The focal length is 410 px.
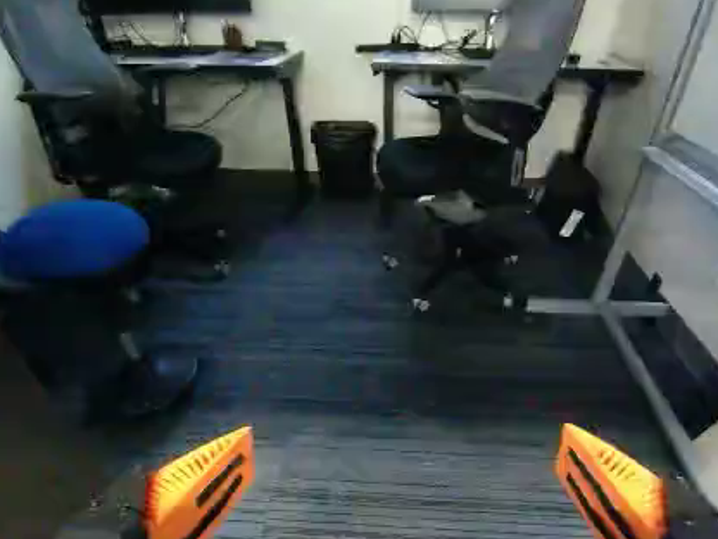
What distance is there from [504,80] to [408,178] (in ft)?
1.530

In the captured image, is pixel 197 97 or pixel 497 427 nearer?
pixel 497 427

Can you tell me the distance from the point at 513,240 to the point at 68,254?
186.2 cm

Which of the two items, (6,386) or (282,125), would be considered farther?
(282,125)

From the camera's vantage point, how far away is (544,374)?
133.0 centimetres

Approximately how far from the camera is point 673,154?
1.126 m

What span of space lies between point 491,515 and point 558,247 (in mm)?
1535

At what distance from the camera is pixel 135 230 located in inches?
42.73

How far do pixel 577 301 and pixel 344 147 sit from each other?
1.579m

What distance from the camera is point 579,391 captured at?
1.254 meters

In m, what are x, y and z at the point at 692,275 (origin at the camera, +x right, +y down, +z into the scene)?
(1.188, 0.015, 1.387)

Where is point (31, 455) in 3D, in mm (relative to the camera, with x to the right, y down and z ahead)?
(-455, 259, 573)

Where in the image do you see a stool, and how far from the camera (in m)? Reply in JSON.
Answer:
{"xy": [69, 242], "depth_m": 1.013}

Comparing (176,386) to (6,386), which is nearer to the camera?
(6,386)

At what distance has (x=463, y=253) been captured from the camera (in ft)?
6.305

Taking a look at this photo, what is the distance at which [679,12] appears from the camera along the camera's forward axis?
5.520 ft

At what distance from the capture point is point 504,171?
1408 millimetres

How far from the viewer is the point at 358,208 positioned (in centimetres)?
256.9
